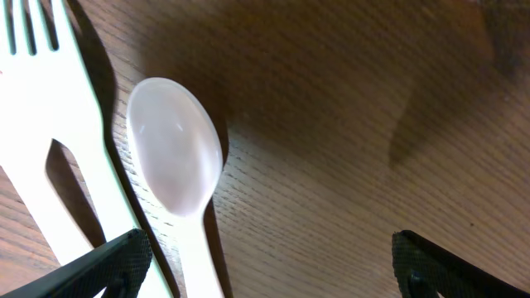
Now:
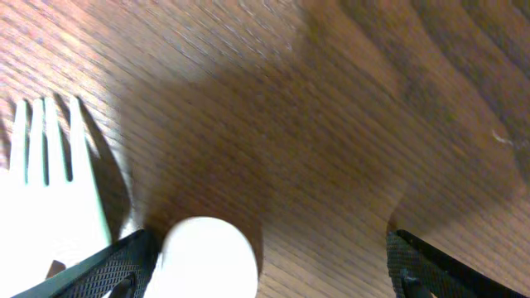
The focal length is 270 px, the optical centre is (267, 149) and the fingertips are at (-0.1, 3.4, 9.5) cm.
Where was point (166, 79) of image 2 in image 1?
out of view
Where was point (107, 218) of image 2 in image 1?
[97, 96]
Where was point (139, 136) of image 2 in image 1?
[120, 11]
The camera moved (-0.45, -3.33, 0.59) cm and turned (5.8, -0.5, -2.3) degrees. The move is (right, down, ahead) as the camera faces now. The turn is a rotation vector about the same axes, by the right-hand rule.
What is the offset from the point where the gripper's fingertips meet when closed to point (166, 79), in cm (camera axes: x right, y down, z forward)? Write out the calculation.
Same point in image 1: out of view, so can't triangulate
Estimated depth ≈ 7.8 cm
Right of the camera = (x - centre x) * depth / focal length = (166 - 267) * 7.8 / 270 = -2.9 cm
Down from the camera = (y - centre y) * depth / focal length = (79 - 149) * 7.8 / 270 = -2.0 cm
Offset = (right, down, depth) - fingertips = (-2.9, -2.0, 7.8) - (-0.1, 3.4, 9.5) = (-2.8, -5.4, -1.7) cm
If I closed now, would that point be between the fingertips? no
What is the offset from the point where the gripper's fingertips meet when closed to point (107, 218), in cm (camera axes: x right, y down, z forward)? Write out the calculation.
Same point in image 1: (97, 96)
Lens distortion: small
With the camera's turn undone = (97, 96) rotated by (-5.8, 0.5, 2.3) degrees = (105, 118)
Disparity in y = 118 - 218 = -100 px
Pixels from centre = 118 - 149 = -31 px
Depth = (focal length * move down - pixels from centre * move ahead) / disparity = (270 * (-3.33) - (-31) * 0.59) / (-100) = (-899.1 - (-18.29)) / (-100) = -880.81 / (-100) = 8.8 cm
Right of the camera = (x - centre x) * depth / focal length = (107 - 267) * 8.8 / 270 = -5.2 cm
Down from the camera = (y - centre y) * depth / focal length = (218 - 149) * 8.8 / 270 = 2.2 cm
Offset = (right, down, depth) - fingertips = (-5.2, 2.2, 8.8) - (-0.1, 3.4, 9.5) = (-5.1, -1.2, -0.7) cm
If I closed now, would that point be between the fingertips? no
